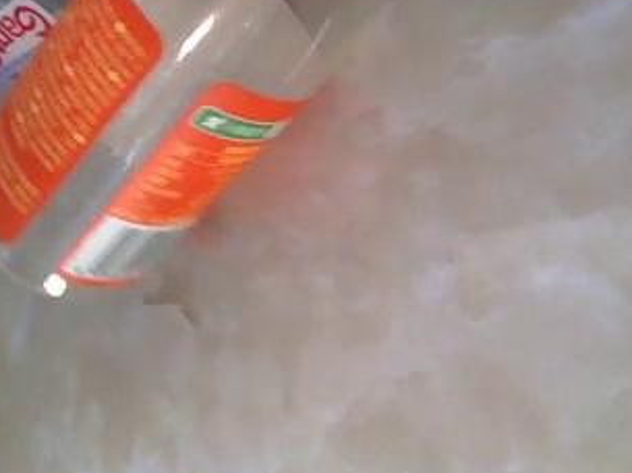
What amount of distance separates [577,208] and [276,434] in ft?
0.328

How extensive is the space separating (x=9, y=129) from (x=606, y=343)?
0.143 meters

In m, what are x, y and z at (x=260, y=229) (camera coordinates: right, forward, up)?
(-0.015, 0.221, 0.002)

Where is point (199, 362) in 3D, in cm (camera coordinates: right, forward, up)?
(-3.3, 23.6, -3.5)

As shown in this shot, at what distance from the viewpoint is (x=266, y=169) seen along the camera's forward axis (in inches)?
8.67

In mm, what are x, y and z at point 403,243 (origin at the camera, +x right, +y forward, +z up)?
(20, 187, -1)

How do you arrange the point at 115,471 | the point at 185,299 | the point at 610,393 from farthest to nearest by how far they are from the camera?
the point at 115,471, the point at 185,299, the point at 610,393

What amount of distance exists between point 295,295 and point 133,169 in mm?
53

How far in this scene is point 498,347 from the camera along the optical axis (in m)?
0.169

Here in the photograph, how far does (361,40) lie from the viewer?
198 mm

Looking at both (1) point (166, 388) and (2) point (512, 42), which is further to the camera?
(1) point (166, 388)

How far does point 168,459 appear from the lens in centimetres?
24.4

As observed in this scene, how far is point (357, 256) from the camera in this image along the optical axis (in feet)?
0.644

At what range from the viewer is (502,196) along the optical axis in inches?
6.67

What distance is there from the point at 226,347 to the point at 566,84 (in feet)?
0.388

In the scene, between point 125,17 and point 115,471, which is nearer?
point 125,17

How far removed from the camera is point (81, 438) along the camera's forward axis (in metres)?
0.278

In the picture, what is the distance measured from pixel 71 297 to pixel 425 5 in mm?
168

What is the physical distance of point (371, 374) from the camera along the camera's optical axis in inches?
7.56

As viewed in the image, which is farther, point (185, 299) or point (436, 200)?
point (185, 299)

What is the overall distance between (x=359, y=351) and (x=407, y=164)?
0.149 ft

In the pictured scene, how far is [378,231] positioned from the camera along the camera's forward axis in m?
0.193

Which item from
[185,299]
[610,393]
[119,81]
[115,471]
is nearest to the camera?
[610,393]
